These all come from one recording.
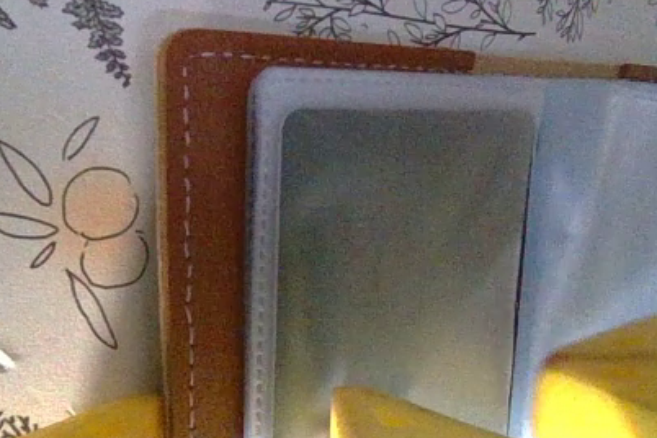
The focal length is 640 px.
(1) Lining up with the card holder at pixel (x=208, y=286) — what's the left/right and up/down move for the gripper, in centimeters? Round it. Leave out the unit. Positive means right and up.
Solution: [-1, +2]
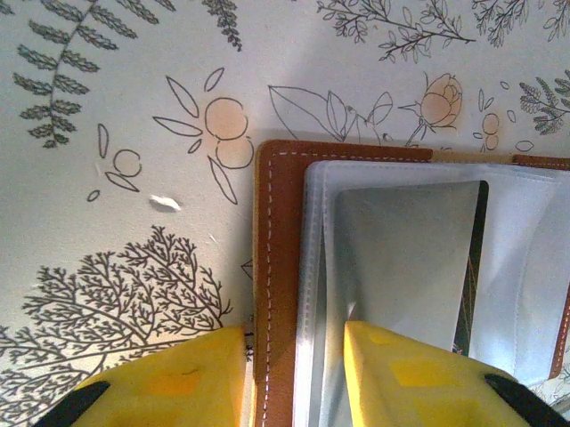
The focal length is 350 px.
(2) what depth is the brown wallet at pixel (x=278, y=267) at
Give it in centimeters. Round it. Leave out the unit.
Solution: 9
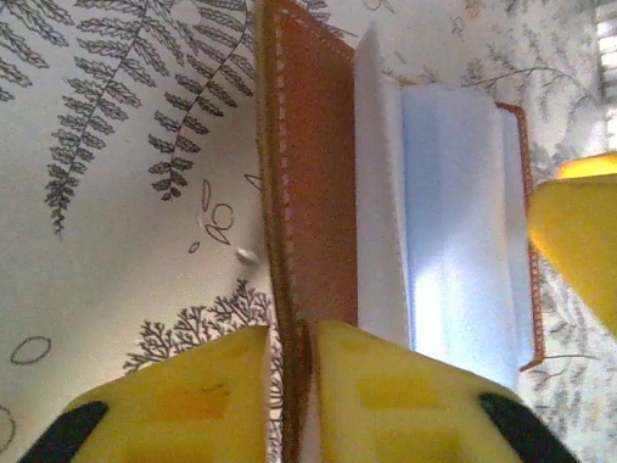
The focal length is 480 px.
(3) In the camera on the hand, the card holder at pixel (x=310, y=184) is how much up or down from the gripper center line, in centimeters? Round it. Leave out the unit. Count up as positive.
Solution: +3
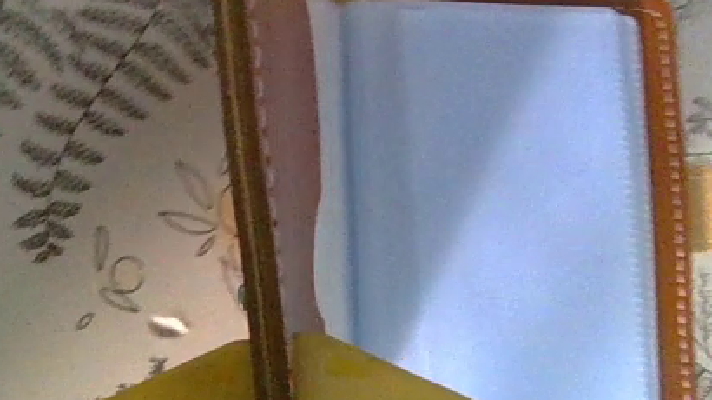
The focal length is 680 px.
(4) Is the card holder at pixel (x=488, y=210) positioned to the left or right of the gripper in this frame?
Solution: right
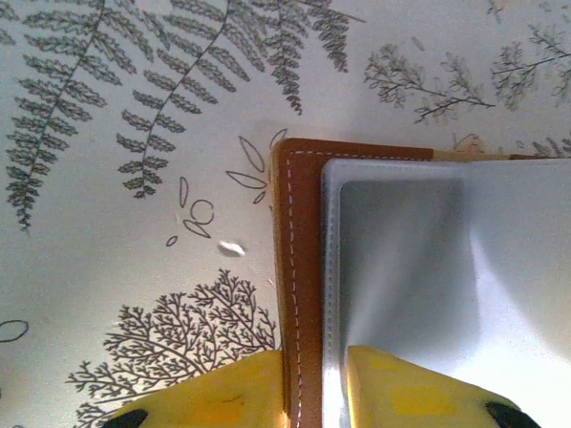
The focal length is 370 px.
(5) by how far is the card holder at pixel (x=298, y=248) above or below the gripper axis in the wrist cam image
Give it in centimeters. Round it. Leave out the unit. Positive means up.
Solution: +3
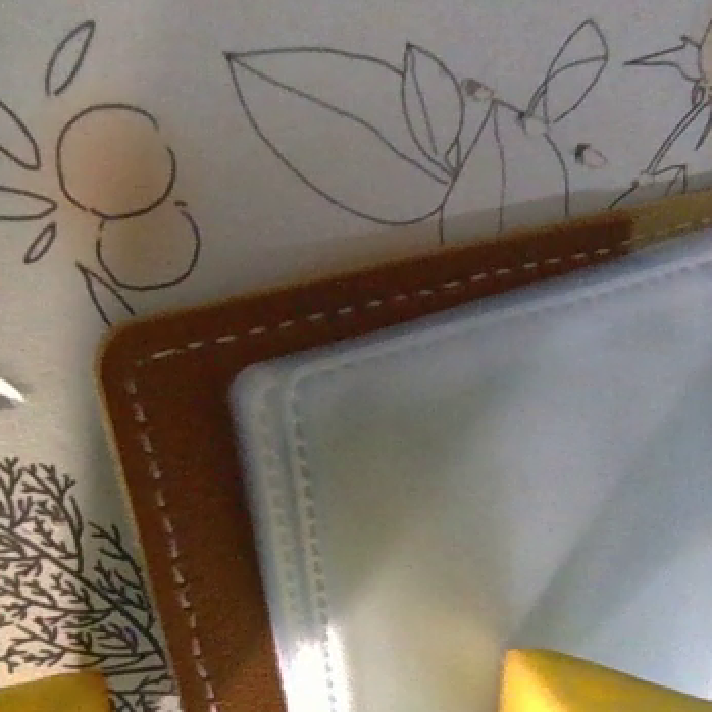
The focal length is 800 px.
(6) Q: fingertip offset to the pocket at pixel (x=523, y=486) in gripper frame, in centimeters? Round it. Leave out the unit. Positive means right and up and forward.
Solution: [+2, +3, +0]
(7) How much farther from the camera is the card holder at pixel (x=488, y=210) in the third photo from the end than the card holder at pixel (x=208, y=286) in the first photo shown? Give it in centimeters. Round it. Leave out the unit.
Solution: 4
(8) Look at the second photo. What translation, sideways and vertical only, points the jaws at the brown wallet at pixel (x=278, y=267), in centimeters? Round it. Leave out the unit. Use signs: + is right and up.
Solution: [+0, +2]
